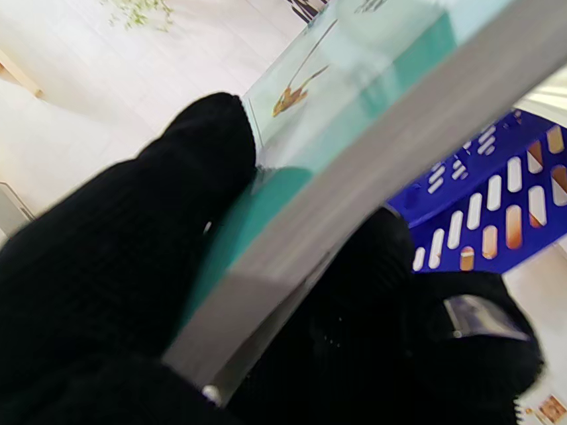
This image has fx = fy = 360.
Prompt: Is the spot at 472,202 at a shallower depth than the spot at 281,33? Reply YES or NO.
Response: YES.

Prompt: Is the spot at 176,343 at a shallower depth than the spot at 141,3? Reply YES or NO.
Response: YES.

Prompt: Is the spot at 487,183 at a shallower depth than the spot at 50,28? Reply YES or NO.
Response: YES.

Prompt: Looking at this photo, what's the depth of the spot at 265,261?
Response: 2.6 inches.

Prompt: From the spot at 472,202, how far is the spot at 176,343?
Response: 13.0 inches.

